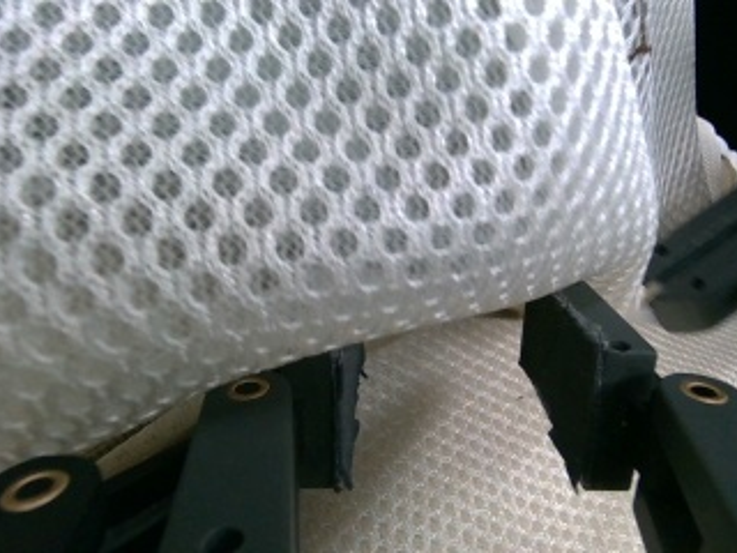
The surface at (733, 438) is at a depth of 6 cm.
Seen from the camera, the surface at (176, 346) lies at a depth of 8 cm.
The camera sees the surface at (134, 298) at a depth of 8 cm.
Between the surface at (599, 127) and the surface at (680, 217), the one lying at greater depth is the surface at (680, 217).
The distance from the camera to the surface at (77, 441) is 7 cm.
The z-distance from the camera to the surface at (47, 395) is 7 cm.
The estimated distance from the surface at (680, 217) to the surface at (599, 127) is 8 cm.
